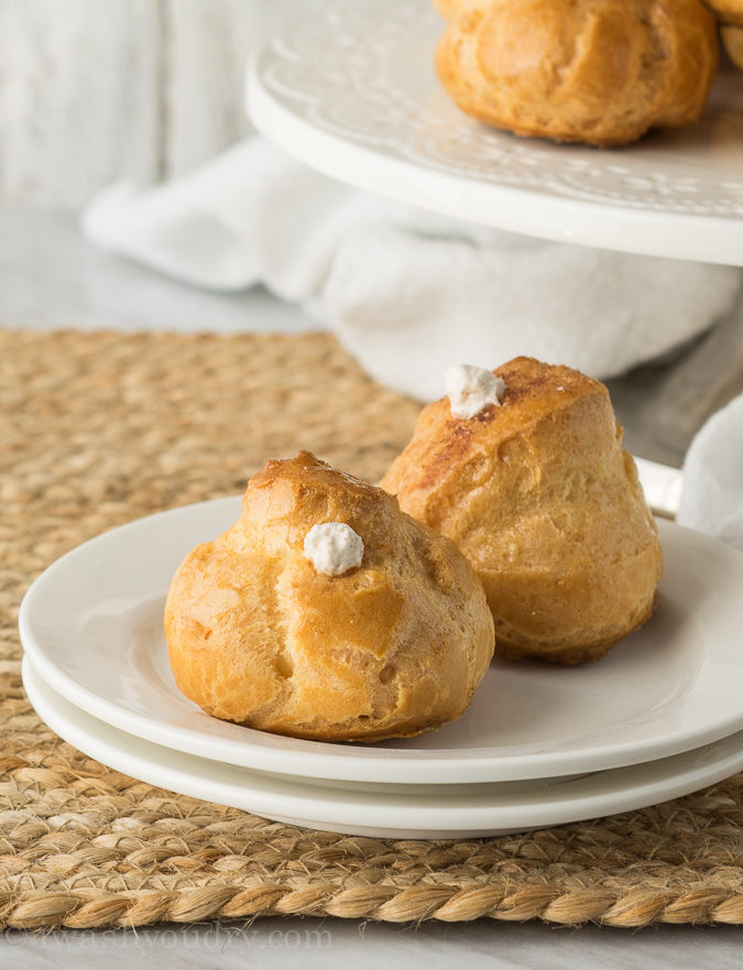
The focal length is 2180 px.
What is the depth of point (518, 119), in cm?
56.0
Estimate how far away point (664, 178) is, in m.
0.538
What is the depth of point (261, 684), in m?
0.467
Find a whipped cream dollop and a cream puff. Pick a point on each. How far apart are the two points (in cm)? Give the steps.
Whipped cream dollop: pixel (471, 389), depth ≈ 52.7 cm
Cream puff: pixel (328, 612), depth ≈ 46.8 cm
Difference across the image ≈ 6.1 cm
Depth difference = 52.7 - 46.8 = 5.9 cm
Straight-line distance = √(difference across the image² + depth difference²) = √(6.1² + 5.9²) = 8.5 cm
